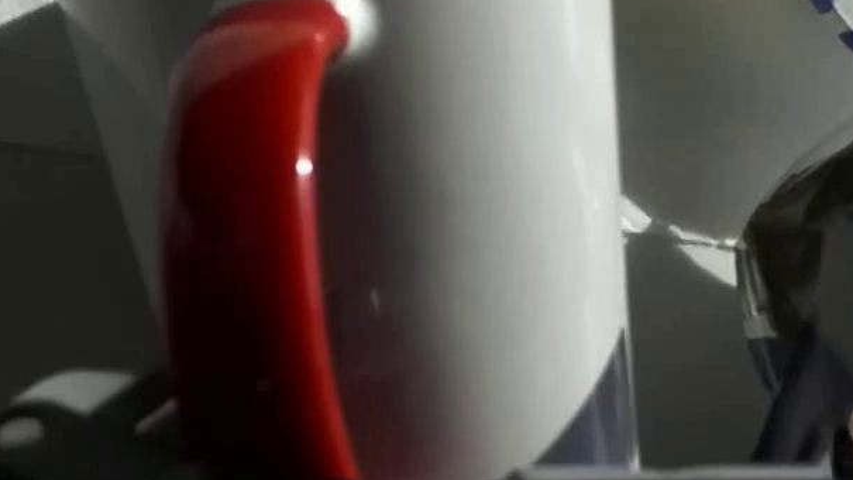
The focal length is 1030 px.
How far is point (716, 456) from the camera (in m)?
0.271
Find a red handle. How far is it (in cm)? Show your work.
Location: (262, 425)
Edges: (163, 241), (316, 238)
Apparent size = sqrt((316 - 163)^2 + (241 - 238)^2) = 153 px
Physical size ≈ 1.5 cm
Distance = focal length * physical size / apparent size = 1030 * 1.5 / 153 = 10.1 cm
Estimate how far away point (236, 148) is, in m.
0.098
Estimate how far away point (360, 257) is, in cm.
12.1
